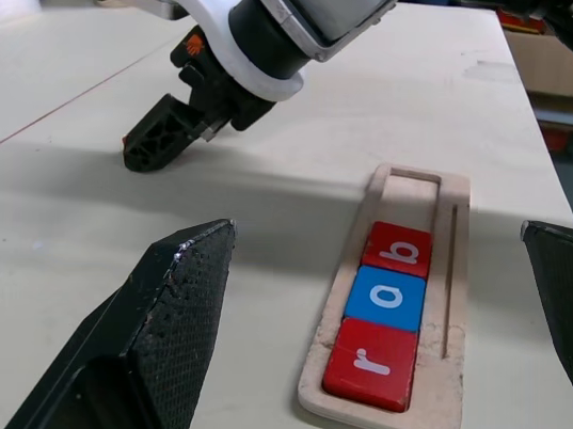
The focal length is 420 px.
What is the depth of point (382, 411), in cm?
15.0
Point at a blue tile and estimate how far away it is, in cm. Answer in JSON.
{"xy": [385, 298], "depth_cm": 18.5}
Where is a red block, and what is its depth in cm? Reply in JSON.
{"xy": [370, 365], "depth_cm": 15.9}
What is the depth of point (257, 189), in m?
0.26
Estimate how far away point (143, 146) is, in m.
0.26
